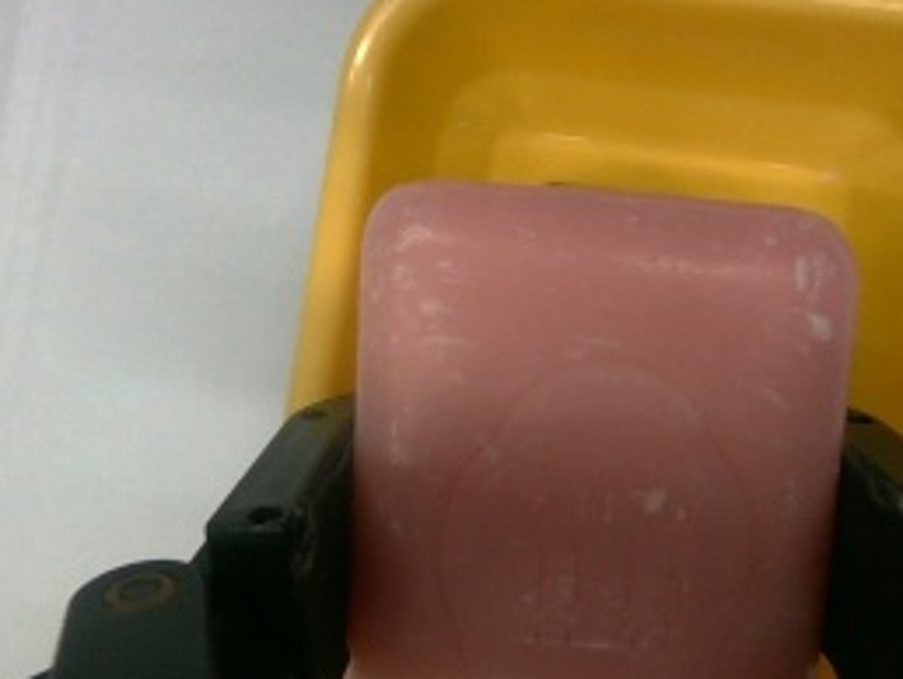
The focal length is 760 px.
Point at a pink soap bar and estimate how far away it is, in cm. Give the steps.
Position in the image: (607, 355)
Edge pixels: (360, 507), (829, 523)
Size in the image = √((829 − 360)² + (523 − 507)²) = 469 px
Real size ≈ 4.7 cm
Distance from the camera = focal length × real size ÷ size in the image = 760 × 4.7 ÷ 469 = 7.6 cm
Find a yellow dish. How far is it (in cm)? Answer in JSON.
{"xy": [869, 110], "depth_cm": 10.6}
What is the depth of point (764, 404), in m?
0.07
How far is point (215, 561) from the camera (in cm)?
6.6
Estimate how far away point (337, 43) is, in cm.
14.1
